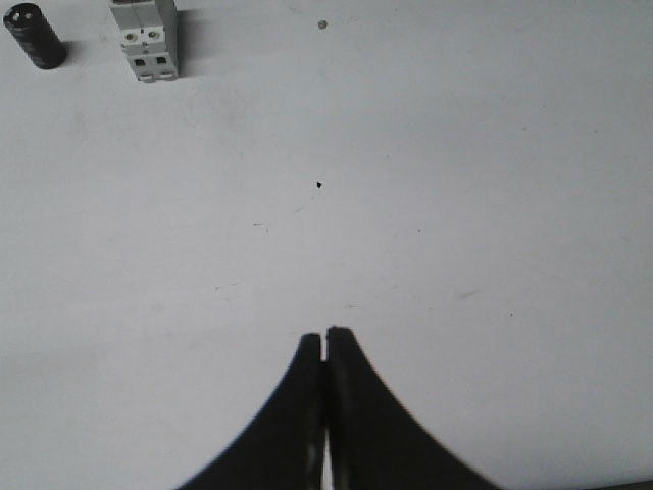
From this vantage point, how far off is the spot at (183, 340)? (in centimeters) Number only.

34.4

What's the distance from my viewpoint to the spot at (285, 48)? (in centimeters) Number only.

45.5

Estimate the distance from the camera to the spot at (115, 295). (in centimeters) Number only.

35.8

